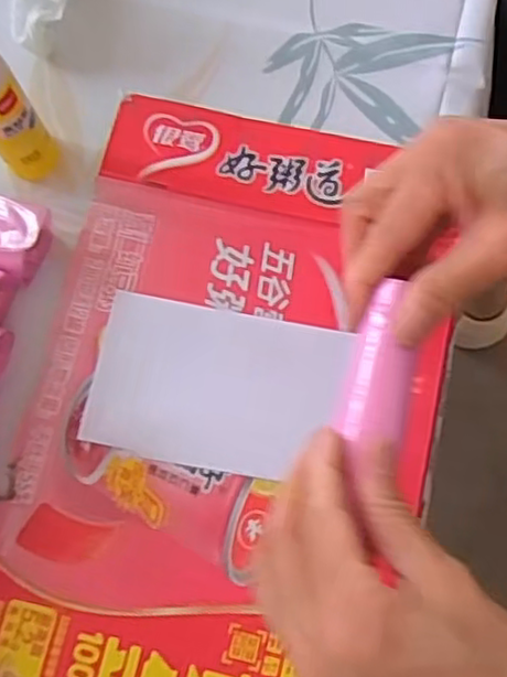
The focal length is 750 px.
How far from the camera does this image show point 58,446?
0.376m

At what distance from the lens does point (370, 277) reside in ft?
1.001

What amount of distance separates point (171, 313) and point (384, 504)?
0.163 metres

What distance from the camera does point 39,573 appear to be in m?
0.362

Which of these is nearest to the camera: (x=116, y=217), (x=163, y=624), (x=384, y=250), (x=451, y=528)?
(x=384, y=250)

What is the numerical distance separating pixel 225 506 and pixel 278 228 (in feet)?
0.477

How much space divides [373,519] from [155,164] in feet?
0.751

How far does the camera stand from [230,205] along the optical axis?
399mm

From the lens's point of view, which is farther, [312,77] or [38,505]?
[312,77]

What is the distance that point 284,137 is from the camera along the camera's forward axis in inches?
15.99

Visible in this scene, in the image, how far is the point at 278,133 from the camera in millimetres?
407

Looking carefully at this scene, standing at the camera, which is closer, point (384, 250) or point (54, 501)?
point (384, 250)

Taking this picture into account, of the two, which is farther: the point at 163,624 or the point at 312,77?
the point at 312,77

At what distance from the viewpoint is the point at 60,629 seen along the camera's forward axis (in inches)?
14.03

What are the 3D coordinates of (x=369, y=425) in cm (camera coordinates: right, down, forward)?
(4.5, 3.4, 29.3)

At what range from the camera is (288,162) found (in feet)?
1.321

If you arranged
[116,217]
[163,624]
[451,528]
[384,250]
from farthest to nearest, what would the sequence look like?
[451,528]
[116,217]
[163,624]
[384,250]

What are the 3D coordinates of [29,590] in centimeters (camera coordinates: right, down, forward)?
(-10.6, 11.9, 36.1)

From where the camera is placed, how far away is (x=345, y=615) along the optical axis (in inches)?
9.27

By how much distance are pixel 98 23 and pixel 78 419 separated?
23.0cm

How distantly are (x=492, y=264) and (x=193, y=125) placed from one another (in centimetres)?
19.9

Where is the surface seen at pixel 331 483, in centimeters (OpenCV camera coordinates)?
(2.8, 5.2, 27.1)

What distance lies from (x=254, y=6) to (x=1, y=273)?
0.693 ft
